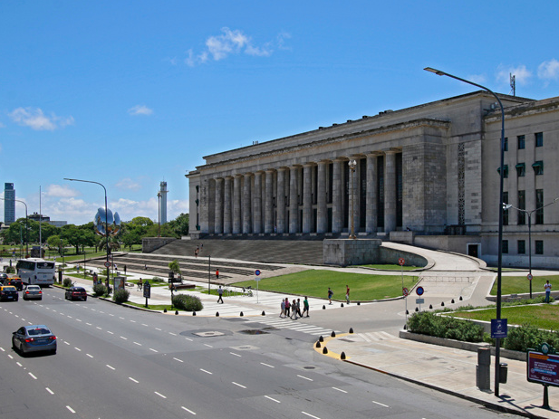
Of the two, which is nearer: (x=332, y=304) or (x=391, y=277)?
(x=332, y=304)

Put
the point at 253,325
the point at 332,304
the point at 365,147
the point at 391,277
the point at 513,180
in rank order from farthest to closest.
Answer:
the point at 365,147, the point at 513,180, the point at 391,277, the point at 332,304, the point at 253,325

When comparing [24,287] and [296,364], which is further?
[24,287]

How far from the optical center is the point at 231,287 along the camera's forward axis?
59.0 meters

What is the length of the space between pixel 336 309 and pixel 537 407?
24337 millimetres

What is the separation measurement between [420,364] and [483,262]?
120 feet

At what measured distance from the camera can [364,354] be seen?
24434 millimetres

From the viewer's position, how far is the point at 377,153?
76908 millimetres

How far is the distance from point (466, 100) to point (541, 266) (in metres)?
23.1

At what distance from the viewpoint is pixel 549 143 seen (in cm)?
5859

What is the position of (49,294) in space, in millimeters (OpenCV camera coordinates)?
(-25162, 9340, 60472)

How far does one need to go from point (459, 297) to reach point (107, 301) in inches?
1270

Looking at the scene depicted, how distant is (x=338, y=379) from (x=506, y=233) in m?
49.4

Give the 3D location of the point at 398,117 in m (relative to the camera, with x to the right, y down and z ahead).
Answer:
(17.44, -13.56, 78.50)

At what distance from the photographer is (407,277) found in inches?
1984

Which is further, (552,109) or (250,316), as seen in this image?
(552,109)

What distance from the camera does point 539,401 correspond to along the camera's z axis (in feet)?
54.2

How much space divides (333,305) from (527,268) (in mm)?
27570

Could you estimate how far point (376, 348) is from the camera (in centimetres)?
2555

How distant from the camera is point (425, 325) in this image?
88.1 ft

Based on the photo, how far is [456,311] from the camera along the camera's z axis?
1239 inches

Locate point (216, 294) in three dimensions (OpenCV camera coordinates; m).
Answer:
(-6.20, 8.49, 54.14)

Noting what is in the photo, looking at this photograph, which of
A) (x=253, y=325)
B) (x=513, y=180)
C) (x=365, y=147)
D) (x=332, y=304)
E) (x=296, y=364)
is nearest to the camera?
(x=296, y=364)
